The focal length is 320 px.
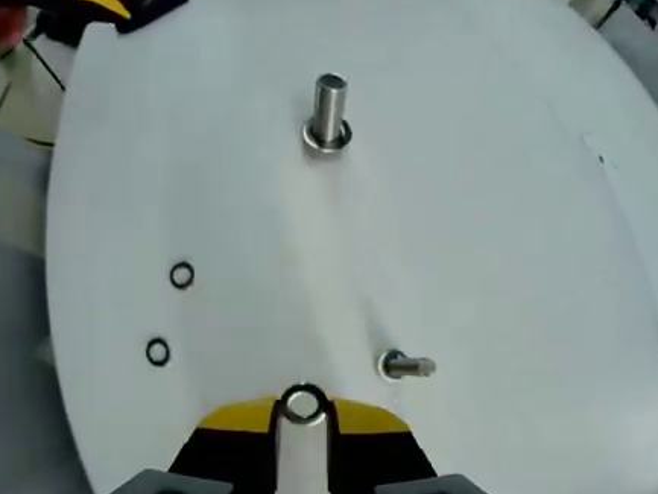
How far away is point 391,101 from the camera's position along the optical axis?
263 millimetres

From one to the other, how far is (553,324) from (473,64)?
0.284 meters

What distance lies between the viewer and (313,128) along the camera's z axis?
217 mm

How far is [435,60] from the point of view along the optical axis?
0.296 m

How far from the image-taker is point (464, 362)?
0.191 m

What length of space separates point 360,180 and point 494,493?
9.97 inches

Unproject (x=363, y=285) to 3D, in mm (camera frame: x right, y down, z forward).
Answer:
(22, 24, 203)

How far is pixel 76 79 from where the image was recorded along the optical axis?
260mm

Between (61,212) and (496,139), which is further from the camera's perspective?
(496,139)

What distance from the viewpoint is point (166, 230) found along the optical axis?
204 millimetres

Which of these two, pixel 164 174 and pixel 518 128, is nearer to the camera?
pixel 164 174

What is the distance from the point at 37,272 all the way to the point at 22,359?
0.247ft

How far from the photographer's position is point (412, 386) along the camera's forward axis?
0.183m

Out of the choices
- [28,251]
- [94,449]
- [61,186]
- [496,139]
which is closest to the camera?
[94,449]

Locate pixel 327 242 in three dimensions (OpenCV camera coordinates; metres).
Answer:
(-0.001, -0.003, 0.211)

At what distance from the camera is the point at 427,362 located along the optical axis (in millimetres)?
134

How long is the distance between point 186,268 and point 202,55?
229 millimetres

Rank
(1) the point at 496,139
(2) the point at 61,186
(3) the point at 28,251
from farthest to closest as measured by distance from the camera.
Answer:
(1) the point at 496,139 → (2) the point at 61,186 → (3) the point at 28,251

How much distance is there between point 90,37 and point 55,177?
271 mm

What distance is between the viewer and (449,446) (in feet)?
0.558

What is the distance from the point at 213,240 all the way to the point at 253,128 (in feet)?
0.324

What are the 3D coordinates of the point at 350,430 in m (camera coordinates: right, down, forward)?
(0.008, 0.054, 0.084)

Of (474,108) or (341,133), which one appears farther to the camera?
(474,108)
